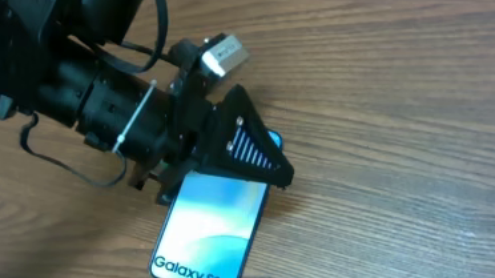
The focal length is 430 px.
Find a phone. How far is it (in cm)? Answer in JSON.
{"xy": [208, 234], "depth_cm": 36.7}
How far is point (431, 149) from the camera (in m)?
0.353
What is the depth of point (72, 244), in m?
0.439
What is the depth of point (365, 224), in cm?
35.0
